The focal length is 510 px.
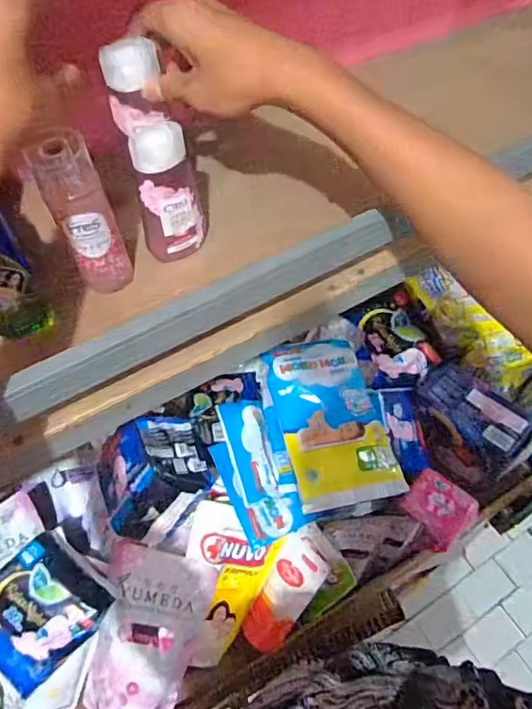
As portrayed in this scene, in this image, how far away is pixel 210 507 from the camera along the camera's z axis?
65.6cm

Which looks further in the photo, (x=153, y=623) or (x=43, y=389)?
(x=153, y=623)

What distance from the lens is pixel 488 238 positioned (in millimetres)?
321

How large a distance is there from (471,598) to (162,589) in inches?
42.86

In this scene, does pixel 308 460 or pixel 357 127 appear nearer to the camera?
pixel 357 127

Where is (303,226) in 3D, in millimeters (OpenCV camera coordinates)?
(38, -132, 523)

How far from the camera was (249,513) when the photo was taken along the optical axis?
0.623m

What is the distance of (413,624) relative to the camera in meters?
1.381

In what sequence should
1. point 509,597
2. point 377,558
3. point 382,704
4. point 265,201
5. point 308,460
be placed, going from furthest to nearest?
point 509,597
point 377,558
point 308,460
point 265,201
point 382,704

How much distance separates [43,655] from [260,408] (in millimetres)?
374

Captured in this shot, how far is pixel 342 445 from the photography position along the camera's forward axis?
2.073 ft

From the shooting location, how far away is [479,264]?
32.7 cm

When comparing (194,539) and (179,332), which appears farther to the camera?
(194,539)

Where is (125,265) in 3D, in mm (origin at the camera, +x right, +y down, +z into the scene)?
(-129, -81, 463)

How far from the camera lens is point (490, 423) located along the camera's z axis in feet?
2.308

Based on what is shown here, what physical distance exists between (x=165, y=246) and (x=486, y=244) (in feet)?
0.928

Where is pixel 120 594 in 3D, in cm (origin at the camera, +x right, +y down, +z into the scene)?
(-18.1, 29.7, 62.8)

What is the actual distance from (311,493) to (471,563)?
41.29 inches

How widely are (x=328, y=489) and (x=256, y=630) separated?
8.91 inches

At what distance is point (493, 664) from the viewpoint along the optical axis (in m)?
1.324

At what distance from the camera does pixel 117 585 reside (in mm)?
631

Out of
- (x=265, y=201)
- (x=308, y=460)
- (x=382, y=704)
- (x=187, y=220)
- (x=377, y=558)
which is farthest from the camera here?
(x=377, y=558)

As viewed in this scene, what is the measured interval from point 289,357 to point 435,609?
1.090 m
